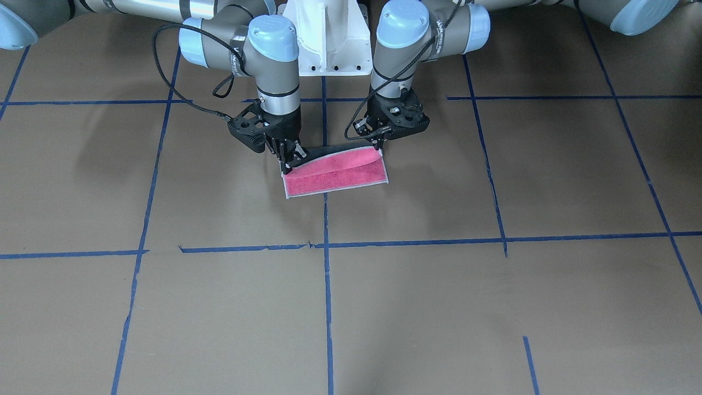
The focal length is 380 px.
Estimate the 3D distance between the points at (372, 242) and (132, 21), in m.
0.932
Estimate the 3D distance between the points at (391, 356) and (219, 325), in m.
0.347
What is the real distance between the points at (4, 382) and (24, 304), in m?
0.142
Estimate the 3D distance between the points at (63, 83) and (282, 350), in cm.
88.2
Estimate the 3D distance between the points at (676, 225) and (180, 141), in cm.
119.6
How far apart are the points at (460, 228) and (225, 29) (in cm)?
61.7
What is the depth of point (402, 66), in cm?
62.5
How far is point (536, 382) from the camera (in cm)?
73.5
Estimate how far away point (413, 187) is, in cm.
89.8
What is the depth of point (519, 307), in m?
0.794
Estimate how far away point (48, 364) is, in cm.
71.7
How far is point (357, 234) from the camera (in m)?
0.844
